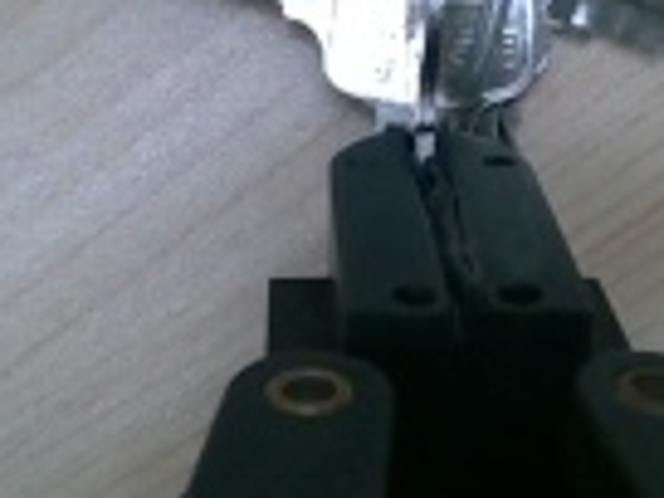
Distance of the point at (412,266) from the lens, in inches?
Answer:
3.3
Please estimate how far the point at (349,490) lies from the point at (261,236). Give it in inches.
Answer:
2.5
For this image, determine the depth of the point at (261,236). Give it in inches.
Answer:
5.0
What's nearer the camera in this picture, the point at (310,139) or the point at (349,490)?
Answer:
point at (349,490)
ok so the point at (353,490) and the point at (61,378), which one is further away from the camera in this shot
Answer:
point at (61,378)
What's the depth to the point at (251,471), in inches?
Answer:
2.6
